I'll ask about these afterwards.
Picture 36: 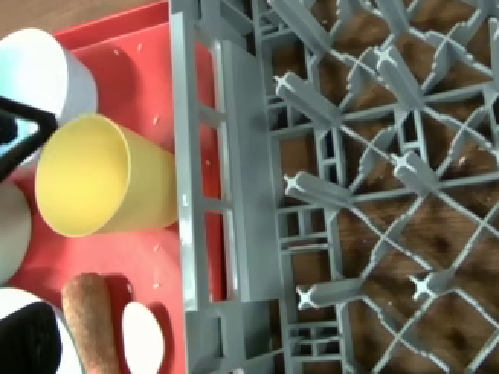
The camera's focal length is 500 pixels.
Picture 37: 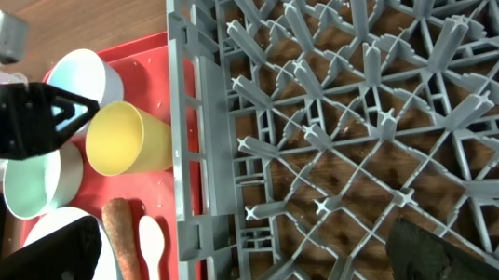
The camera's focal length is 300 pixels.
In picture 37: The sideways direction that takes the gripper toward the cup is left.
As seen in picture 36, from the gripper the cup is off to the left.
